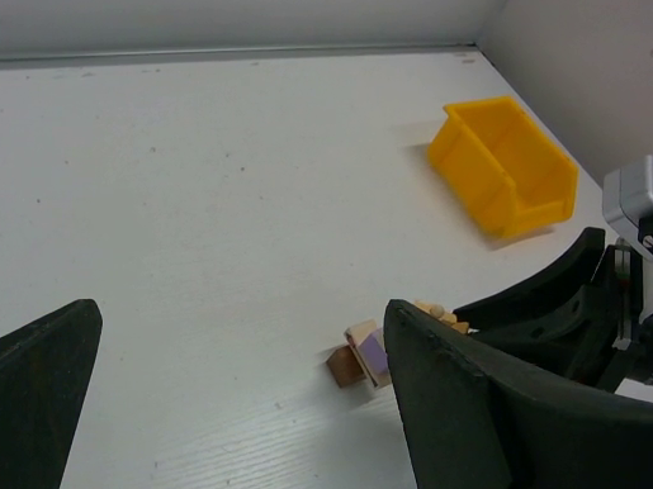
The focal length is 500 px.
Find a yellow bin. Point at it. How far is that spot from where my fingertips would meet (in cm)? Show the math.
Where the fingertips would meet: at (239, 309), depth ~ 14.9 cm
Yellow bin: at (492, 169), depth ~ 57.7 cm
Forward = object depth - fingertip depth = 57.7 - 14.9 = 42.8 cm
Right of the fingertips ~ 28.0 cm
Down from the fingertips ~ -11.7 cm
Total distance = sqrt(forward**2 + right**2 + down**2) = sqrt(42.8**2 + 28.0**2 + (-11.7)**2) = 52.5 cm
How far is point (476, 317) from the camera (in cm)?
36.1
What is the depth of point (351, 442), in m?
0.430
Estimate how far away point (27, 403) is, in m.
0.104
